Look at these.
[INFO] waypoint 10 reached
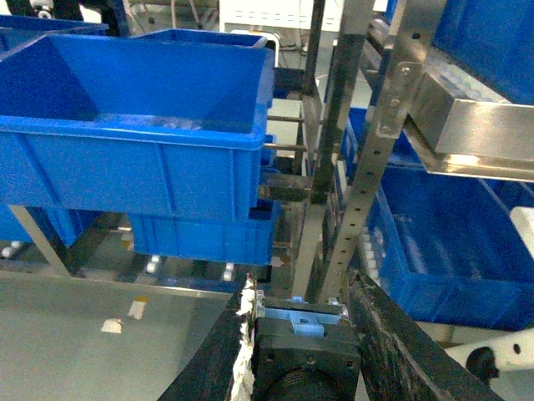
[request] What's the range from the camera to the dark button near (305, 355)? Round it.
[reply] roughly 0.08 meters
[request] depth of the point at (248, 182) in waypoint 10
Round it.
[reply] roughly 0.49 meters
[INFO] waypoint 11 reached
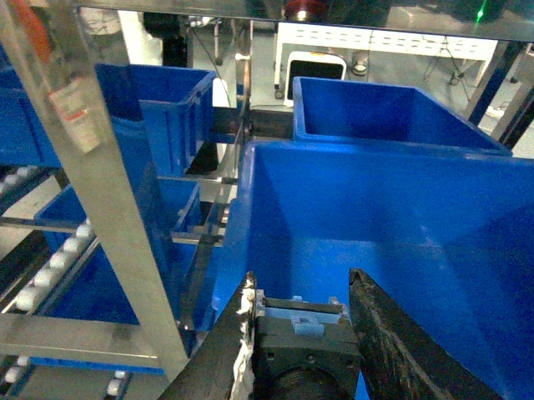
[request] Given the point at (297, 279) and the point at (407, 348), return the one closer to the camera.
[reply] the point at (407, 348)
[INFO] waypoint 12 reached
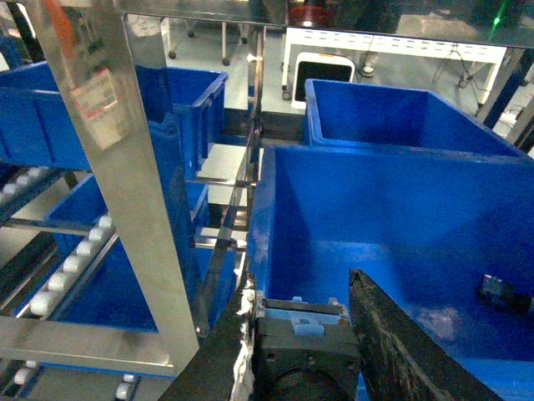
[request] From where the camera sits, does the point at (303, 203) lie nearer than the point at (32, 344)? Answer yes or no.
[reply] no
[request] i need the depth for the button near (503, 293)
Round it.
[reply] roughly 0.47 meters
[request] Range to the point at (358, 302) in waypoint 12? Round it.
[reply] roughly 0.08 meters
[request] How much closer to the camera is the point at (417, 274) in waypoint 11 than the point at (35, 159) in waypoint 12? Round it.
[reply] 0.24 meters
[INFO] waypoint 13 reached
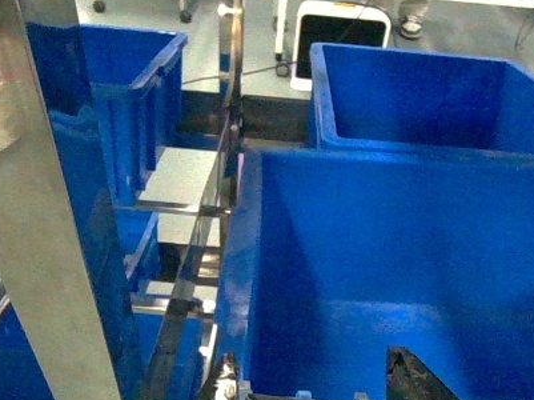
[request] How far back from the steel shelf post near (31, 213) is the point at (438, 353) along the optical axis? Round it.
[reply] roughly 0.32 meters
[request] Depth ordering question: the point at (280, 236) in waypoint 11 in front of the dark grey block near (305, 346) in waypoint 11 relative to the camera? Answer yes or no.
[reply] no
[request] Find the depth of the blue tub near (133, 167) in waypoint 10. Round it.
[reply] roughly 0.47 meters
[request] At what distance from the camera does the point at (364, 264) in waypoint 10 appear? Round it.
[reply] roughly 1.00 meters
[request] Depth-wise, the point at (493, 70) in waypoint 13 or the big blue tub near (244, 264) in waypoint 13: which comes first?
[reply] the big blue tub near (244, 264) in waypoint 13
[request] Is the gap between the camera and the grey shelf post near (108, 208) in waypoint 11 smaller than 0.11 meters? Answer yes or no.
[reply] no
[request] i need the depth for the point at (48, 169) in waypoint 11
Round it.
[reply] roughly 0.81 meters
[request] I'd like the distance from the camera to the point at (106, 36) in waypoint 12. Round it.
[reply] roughly 0.13 meters
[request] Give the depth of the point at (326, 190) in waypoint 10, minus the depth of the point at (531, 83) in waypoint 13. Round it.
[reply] -0.18 meters
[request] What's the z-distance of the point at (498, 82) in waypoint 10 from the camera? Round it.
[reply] roughly 0.54 meters
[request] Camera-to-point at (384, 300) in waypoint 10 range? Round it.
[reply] roughly 0.08 meters
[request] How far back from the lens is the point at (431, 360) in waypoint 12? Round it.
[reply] roughly 0.07 meters
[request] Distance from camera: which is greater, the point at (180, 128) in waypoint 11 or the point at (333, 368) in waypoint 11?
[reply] the point at (180, 128) in waypoint 11
